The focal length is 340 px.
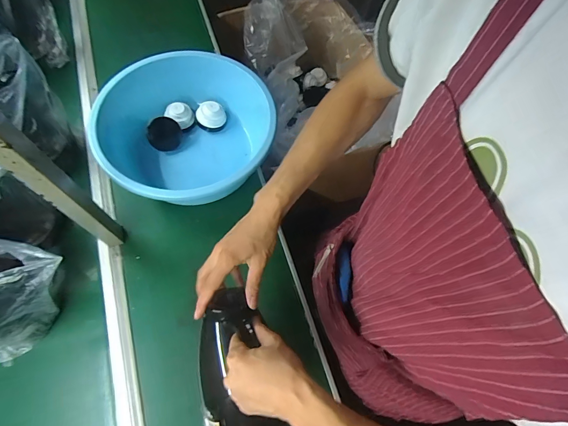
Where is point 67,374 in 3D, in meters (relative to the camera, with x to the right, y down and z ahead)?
(-0.386, 0.288, 0.601)

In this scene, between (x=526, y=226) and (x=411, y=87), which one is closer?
(x=526, y=226)

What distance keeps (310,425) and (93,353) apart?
1.570ft

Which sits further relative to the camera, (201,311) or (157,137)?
(157,137)

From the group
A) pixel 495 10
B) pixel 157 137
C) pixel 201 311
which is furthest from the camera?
pixel 157 137

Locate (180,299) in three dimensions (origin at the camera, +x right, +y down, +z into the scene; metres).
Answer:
(-0.206, 0.173, 0.672)

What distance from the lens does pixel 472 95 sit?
0.23 meters

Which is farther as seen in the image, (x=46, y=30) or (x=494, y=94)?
(x=46, y=30)

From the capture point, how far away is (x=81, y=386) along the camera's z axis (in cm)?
59.7

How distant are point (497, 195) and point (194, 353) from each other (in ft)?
1.98

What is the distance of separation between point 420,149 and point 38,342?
714 mm

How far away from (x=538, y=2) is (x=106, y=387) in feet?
2.47

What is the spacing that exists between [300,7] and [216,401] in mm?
1080

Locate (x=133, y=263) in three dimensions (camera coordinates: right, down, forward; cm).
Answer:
(-30.5, 10.2, 68.4)

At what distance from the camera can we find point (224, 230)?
726 mm

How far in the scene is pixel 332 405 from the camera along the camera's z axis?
34.5 cm

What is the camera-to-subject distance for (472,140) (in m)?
0.23

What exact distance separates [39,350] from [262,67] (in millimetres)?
940

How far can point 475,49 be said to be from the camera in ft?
0.73

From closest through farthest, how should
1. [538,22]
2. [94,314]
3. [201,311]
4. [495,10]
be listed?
[538,22], [495,10], [201,311], [94,314]

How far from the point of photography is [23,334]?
1.889ft

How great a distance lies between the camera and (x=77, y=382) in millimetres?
598

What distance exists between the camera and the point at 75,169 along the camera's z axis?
2.538 feet
